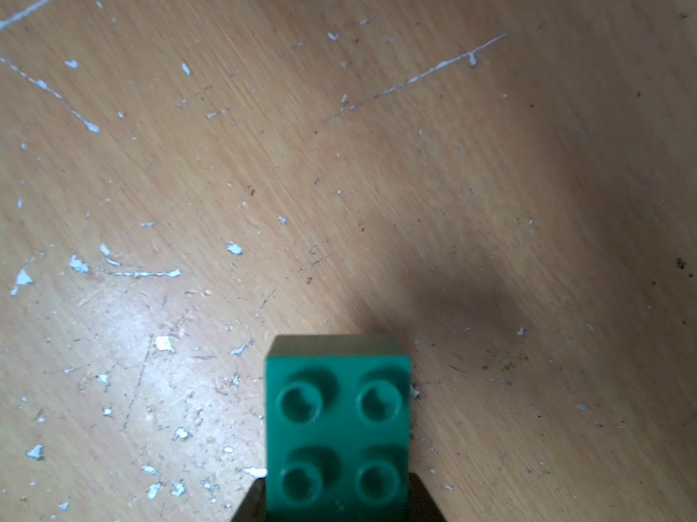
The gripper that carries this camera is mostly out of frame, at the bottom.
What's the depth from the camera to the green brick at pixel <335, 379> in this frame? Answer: Approximately 77 millimeters.
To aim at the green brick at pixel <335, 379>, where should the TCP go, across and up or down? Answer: Right 2 millimeters, then up 38 millimeters.
